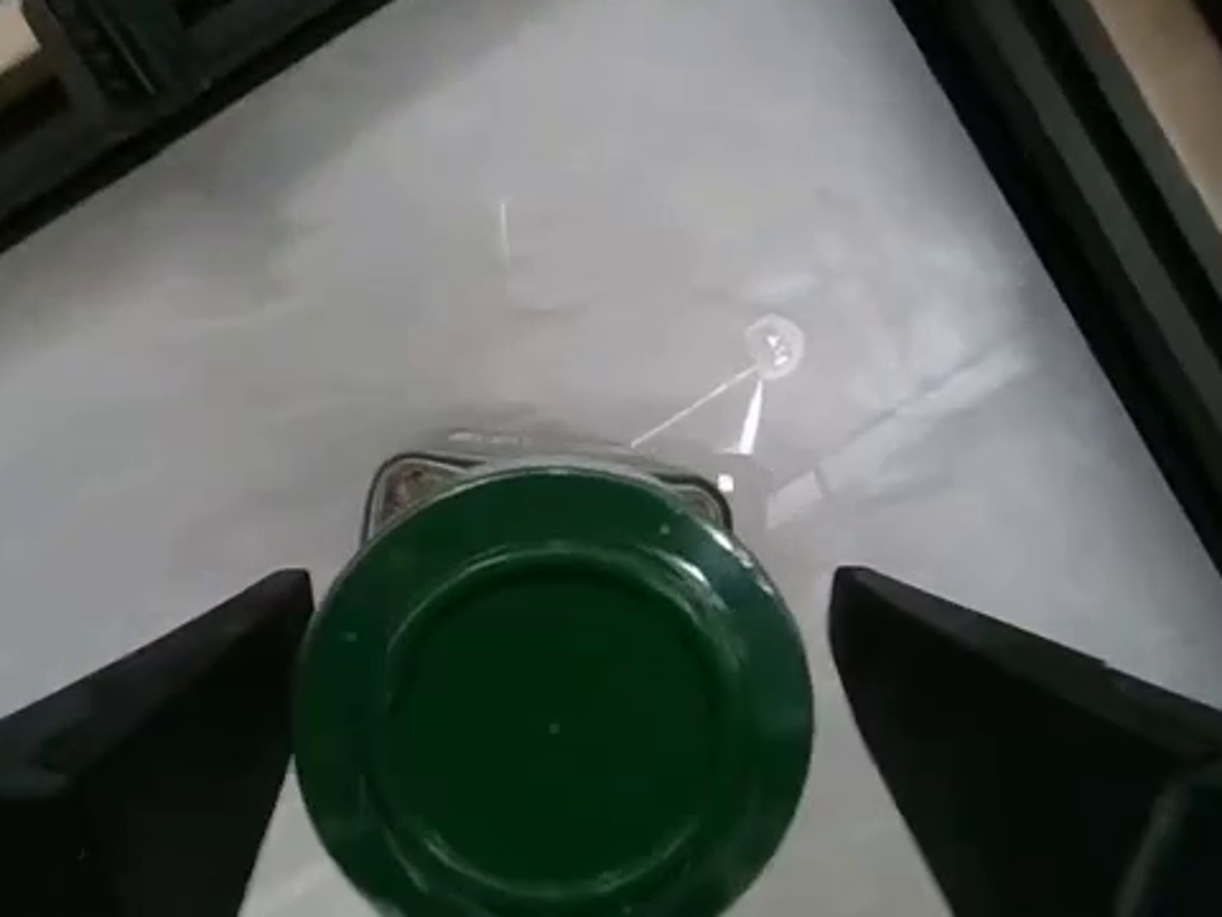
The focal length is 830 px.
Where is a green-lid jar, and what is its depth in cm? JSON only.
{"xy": [551, 689], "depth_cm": 7.1}
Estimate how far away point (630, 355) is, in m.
0.18
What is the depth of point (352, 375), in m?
0.18
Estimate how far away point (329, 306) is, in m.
0.17
